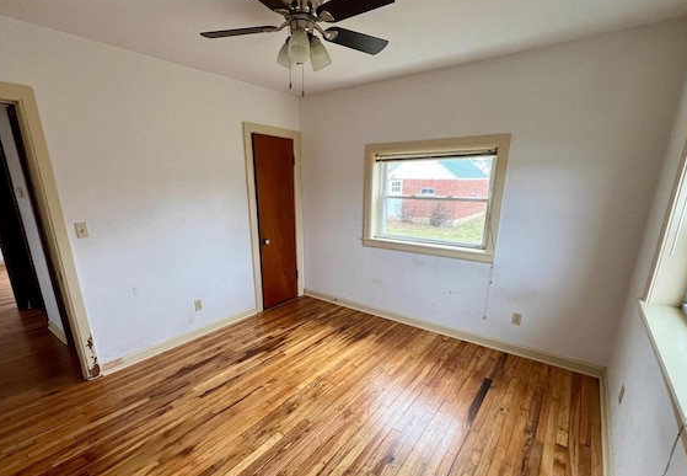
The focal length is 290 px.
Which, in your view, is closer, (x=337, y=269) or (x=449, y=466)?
(x=449, y=466)

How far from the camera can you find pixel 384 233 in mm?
3295

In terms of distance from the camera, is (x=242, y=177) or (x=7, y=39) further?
(x=242, y=177)

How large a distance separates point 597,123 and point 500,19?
3.29 feet

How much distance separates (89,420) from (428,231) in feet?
9.93

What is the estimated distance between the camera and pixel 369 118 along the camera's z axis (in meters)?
3.04

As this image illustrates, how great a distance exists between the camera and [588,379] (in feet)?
7.31

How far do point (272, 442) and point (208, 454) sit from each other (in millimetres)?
354

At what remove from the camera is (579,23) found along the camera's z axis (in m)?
1.81

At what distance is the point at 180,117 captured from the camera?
254 centimetres

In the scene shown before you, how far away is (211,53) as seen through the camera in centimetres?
225

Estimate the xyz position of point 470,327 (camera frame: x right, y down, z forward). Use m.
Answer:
(1.21, 0.87, 2.78)

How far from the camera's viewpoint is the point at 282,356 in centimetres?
255

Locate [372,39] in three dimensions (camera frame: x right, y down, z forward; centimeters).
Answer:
(16, -105, 158)

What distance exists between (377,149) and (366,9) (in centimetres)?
171

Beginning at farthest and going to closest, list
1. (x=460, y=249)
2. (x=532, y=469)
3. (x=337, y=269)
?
(x=337, y=269) → (x=460, y=249) → (x=532, y=469)

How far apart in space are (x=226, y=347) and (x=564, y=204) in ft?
10.1

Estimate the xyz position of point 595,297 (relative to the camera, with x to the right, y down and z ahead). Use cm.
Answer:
(191, 45, 220)

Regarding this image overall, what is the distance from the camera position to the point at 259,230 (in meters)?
3.30

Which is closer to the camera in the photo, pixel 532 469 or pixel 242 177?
pixel 532 469

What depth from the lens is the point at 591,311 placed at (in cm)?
223

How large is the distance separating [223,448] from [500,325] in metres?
2.36

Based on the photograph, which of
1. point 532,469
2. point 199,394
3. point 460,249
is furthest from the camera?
point 460,249
